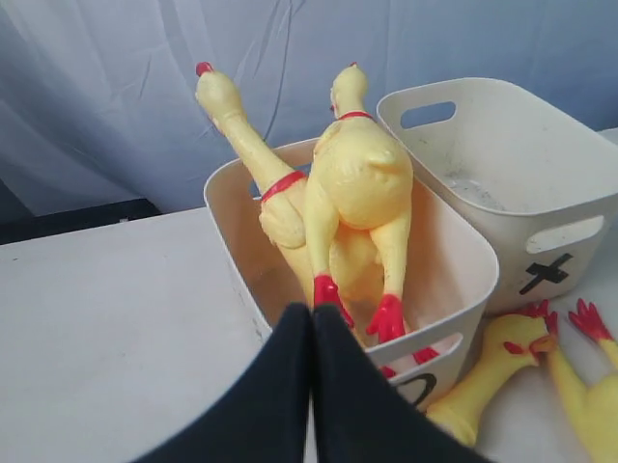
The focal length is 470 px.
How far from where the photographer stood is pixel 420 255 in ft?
1.420

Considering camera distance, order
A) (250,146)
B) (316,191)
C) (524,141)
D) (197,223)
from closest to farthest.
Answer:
(316,191) → (250,146) → (524,141) → (197,223)

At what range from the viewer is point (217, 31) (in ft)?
2.120

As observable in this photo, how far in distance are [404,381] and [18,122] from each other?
734mm

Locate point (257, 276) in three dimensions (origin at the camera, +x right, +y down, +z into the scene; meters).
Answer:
(-0.057, 0.075, 0.530)

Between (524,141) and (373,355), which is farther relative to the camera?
(524,141)

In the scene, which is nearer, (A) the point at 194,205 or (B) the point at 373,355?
(B) the point at 373,355

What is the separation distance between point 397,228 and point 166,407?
0.254m

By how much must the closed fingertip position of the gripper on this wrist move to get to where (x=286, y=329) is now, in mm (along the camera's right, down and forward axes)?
(-6, -7, -20)

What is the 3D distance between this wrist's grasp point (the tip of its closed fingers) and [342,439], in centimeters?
5.5

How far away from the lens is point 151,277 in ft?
1.791

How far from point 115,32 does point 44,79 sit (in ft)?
0.438

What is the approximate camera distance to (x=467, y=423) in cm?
36.2

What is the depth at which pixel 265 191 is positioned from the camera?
1.416 feet

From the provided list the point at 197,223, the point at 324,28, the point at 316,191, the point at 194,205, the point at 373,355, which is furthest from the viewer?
the point at 194,205

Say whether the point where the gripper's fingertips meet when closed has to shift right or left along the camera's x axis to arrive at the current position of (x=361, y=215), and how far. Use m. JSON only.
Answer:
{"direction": "right", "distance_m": 0.040}

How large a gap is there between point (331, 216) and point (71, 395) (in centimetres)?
28.9

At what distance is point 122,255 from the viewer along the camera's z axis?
0.577m

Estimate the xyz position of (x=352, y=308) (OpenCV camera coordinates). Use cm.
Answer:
(3.7, 8.1, 39.1)

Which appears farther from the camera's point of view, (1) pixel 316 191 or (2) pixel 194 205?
(2) pixel 194 205

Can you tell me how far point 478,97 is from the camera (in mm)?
588

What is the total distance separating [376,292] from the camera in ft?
1.304

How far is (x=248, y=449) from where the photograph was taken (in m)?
0.061

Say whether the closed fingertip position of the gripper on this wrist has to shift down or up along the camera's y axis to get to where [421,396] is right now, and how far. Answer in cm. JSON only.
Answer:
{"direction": "down", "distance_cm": 11.3}

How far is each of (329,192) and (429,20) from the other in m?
0.451

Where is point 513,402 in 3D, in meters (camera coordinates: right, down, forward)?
(0.175, 0.165, 0.410)

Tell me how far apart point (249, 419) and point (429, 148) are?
584 mm
